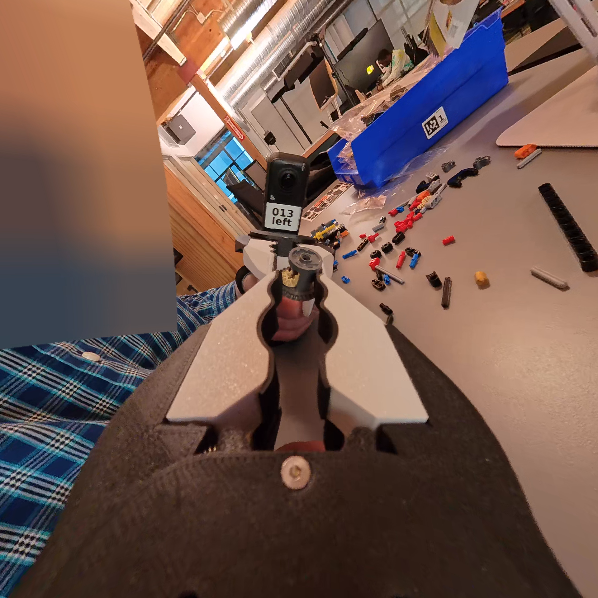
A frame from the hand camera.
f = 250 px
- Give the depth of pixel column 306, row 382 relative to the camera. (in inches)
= 9.4
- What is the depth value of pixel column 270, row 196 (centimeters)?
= 27.2
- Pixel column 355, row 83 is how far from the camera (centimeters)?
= 478.4
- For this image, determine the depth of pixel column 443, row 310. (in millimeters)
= 191
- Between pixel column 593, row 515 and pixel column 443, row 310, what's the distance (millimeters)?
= 123
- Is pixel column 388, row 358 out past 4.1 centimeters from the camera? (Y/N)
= Y
